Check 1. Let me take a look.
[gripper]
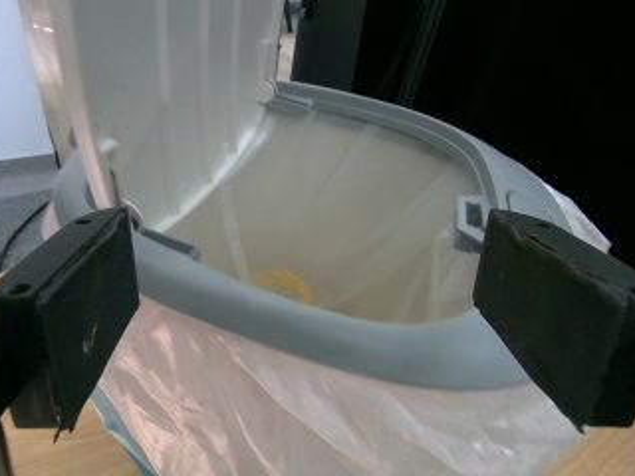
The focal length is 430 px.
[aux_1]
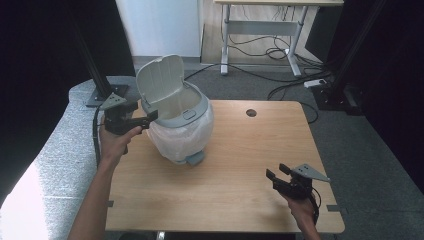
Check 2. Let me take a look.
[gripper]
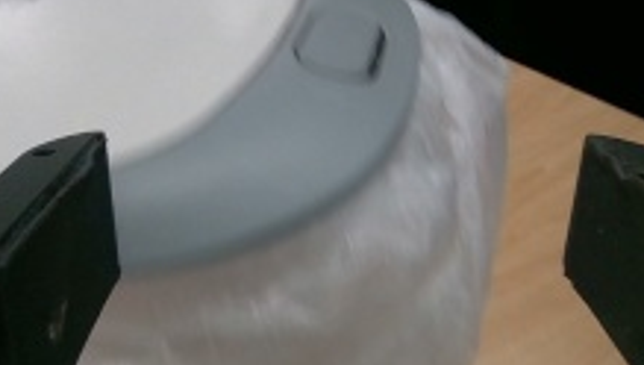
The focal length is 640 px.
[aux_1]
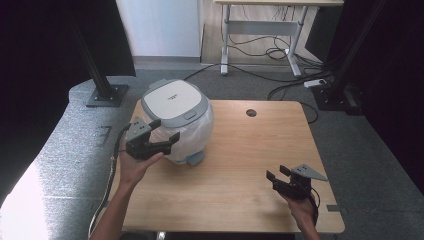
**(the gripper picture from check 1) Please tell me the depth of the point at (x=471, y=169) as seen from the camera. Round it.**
It's about 23 centimeters away.

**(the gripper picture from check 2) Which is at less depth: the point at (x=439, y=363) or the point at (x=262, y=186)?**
The point at (x=262, y=186) is closer to the camera.

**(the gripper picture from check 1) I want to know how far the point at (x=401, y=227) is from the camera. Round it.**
Depth: 27 centimeters.

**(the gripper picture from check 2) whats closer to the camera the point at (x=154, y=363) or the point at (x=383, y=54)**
The point at (x=154, y=363) is closer to the camera.

